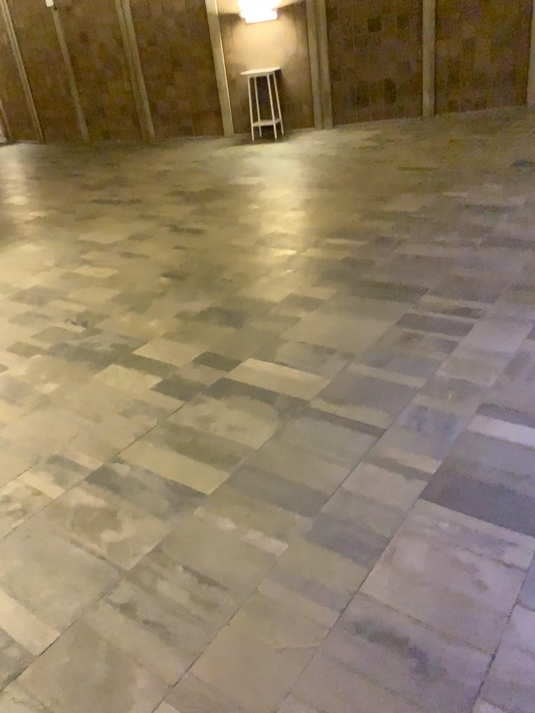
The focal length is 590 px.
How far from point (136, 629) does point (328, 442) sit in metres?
1.16

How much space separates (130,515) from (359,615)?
1022mm

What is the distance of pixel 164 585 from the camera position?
6.86 feet

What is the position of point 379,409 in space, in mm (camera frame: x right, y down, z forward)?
(551, 297, 2895)

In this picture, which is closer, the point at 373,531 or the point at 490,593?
the point at 490,593

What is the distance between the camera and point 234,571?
6.93 feet

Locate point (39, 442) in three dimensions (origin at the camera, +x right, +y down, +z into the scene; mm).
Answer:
(-1142, 473, 2977)

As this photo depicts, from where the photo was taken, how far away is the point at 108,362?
12.1 ft

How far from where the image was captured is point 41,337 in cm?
417

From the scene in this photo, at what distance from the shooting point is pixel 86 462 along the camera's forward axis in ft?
9.14

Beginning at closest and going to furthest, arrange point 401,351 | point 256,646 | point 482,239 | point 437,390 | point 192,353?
1. point 256,646
2. point 437,390
3. point 401,351
4. point 192,353
5. point 482,239

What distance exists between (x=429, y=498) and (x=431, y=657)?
675 millimetres

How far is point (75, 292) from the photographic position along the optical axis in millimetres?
4879

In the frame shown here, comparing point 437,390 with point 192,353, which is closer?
point 437,390

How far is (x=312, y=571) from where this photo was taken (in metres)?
2.08

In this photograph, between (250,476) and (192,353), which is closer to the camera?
(250,476)

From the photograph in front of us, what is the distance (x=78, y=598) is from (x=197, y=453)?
852 millimetres

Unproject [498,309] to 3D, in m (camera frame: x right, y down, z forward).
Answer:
(1.45, -0.25, 3.69)

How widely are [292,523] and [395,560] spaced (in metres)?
0.42

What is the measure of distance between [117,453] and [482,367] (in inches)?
75.2

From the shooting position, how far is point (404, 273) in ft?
14.5

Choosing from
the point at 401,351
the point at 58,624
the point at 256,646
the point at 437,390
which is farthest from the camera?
the point at 401,351

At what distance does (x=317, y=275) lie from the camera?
4.57 meters
